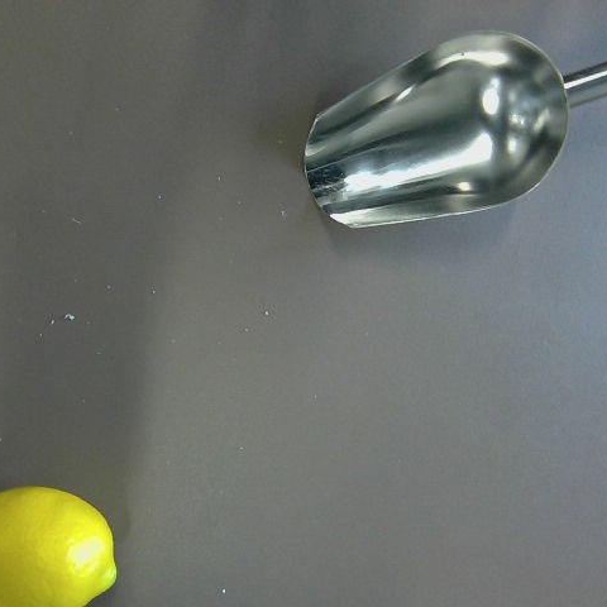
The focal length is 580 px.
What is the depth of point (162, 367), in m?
0.36
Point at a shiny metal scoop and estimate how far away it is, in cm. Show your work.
Position in the image: (454, 133)
Endpoints: (463, 37), (536, 183)
Size in the image = √((536 - 463)² + (183 - 37)²) = 163 px
Physical size ≈ 9.2 cm
Depth = focal length × physical size / size in the image = 580 × 9.2 / 163 = 32.7 cm
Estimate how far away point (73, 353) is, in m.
0.35
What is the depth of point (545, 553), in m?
0.39
